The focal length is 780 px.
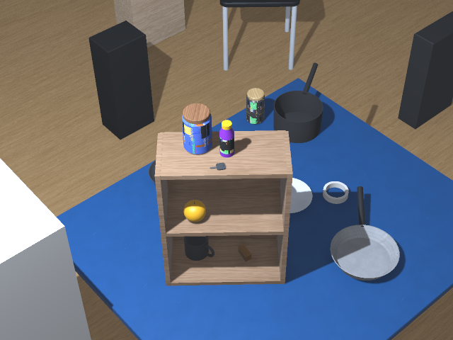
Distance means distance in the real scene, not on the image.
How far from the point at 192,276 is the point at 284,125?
790mm

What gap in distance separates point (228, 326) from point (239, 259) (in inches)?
10.66

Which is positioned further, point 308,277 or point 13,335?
point 308,277

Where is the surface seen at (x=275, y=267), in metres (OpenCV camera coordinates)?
(0.171, 0.338, 2.723)

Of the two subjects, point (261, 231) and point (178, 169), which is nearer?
point (178, 169)

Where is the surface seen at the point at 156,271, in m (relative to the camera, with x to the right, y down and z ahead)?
(-0.243, 0.354, 2.734)

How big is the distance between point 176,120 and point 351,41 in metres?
1.259

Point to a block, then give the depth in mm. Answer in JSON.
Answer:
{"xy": [244, 252], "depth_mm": 2738}

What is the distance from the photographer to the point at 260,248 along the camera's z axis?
2.782 metres

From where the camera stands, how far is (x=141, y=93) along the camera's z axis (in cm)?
407.2

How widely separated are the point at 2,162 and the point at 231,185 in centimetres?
74.2

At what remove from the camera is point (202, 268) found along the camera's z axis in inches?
107.14

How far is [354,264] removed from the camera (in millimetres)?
2744

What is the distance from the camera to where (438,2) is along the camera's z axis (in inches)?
199.57

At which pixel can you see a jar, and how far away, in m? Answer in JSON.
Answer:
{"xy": [197, 128], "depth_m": 2.299}

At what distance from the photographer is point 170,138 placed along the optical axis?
243.2 cm

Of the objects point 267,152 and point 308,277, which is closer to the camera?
point 267,152

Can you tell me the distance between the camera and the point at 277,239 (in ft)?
9.232

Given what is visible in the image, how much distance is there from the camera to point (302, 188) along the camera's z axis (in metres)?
2.997
